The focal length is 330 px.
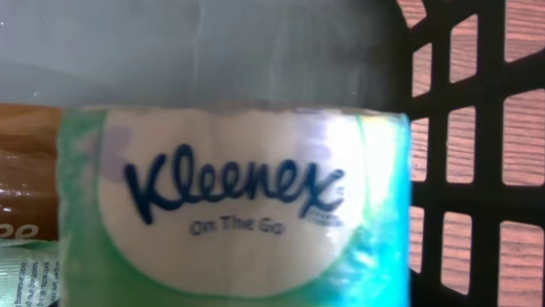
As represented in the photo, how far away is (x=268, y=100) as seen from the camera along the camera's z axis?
0.520 ft

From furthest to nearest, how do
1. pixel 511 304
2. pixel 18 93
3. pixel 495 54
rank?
pixel 511 304, pixel 18 93, pixel 495 54

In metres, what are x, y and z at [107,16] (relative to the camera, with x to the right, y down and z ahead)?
(-0.080, -0.066, 0.155)

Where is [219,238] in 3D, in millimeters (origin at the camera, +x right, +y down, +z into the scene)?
(-9, 15, 57)

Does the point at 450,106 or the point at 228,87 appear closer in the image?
the point at 450,106

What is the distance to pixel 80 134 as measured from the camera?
0.194 feet

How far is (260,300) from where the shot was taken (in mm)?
56

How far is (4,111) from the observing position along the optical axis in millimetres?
120

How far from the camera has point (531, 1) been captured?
8.24 inches

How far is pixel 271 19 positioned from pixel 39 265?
13.9 cm

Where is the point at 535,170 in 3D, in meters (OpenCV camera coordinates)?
(0.159, 0.010, 0.202)

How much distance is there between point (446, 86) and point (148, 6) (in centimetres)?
13.8

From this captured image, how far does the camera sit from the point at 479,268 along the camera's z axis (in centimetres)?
10.3

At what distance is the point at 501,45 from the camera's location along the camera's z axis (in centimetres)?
10.1

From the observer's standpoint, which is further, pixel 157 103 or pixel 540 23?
pixel 540 23

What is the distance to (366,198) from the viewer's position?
5.9 cm

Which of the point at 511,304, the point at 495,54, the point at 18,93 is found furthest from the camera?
the point at 511,304

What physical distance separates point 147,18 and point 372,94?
11.5cm

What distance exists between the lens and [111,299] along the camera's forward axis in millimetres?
56

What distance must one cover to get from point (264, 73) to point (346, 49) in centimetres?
4.2

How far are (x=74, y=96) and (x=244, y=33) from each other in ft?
0.28

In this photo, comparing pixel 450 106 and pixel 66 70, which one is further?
pixel 66 70

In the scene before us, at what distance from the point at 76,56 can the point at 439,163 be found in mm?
167
